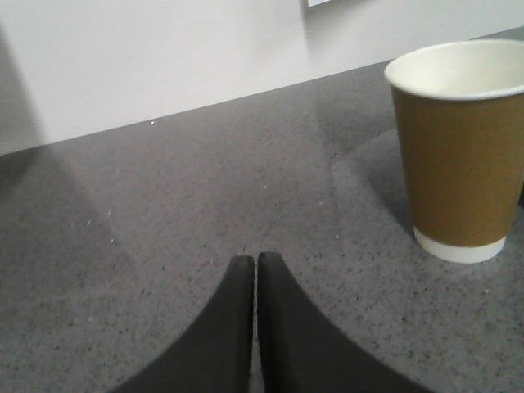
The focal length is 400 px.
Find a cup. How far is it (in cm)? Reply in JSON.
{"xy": [472, 70], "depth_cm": 26.9}
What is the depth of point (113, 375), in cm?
24.7
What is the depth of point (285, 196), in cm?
37.3
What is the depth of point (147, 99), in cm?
62.4
